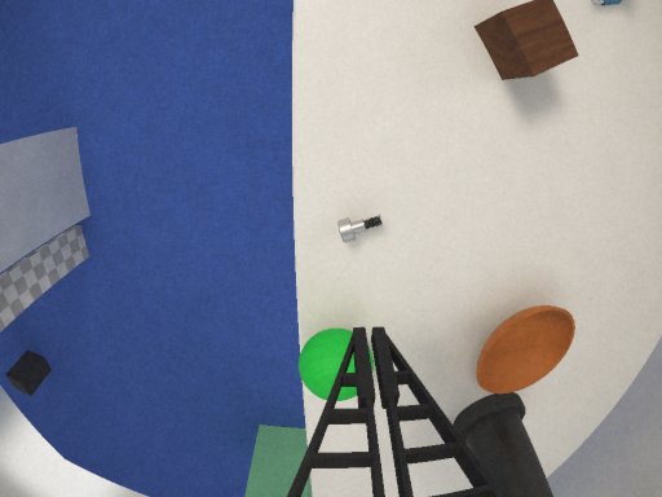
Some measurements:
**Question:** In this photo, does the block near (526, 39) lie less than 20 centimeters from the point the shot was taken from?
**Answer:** yes

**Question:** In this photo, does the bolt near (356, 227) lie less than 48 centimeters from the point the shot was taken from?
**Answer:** yes

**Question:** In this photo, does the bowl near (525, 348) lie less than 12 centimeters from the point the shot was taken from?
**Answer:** no

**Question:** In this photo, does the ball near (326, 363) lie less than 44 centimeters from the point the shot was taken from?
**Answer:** yes

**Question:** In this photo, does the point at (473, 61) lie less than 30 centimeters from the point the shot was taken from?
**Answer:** yes

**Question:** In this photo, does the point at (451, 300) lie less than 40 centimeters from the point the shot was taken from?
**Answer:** yes

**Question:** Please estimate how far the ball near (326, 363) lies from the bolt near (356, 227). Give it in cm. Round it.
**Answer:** 9 centimeters

